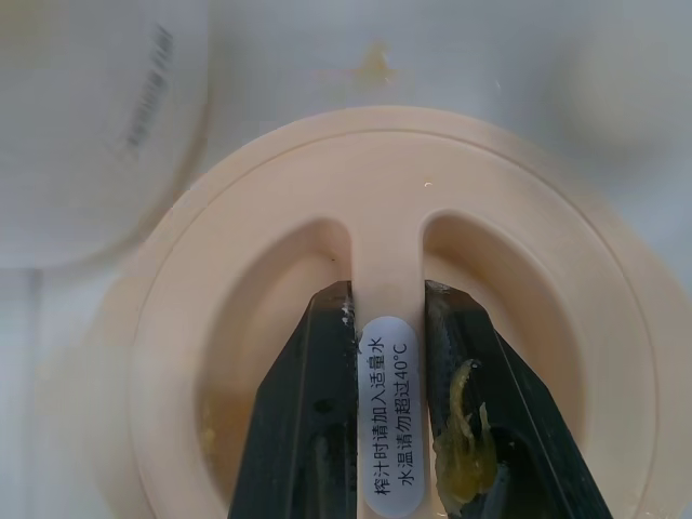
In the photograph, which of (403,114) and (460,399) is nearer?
(460,399)

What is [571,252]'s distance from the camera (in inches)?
3.91

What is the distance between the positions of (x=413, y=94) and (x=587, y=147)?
0.06m

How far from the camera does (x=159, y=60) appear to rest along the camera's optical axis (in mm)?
131

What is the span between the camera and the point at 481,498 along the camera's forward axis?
6.2 centimetres

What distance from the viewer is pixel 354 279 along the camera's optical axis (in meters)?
0.09

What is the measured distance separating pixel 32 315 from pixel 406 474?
147 millimetres

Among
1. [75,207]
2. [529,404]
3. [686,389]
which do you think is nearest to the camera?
[529,404]

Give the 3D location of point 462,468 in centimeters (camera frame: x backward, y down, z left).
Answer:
(-6.5, 3.2, -1.8)

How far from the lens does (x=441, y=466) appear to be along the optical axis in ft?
0.23

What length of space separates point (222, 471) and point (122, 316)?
0.139 feet

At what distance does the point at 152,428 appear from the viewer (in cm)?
9.6

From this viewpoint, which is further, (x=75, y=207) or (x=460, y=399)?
(x=75, y=207)

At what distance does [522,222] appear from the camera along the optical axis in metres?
0.10

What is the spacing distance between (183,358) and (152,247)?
0.094ft

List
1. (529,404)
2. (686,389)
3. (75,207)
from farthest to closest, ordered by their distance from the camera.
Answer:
1. (75,207)
2. (686,389)
3. (529,404)

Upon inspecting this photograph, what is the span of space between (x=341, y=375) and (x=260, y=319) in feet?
0.17

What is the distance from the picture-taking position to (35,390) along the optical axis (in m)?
0.15

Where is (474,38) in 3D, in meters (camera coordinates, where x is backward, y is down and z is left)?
(-0.138, -0.073, -0.042)

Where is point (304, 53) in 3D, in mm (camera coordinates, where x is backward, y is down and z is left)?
(-147, -72, 14)

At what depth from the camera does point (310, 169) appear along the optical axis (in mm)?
105
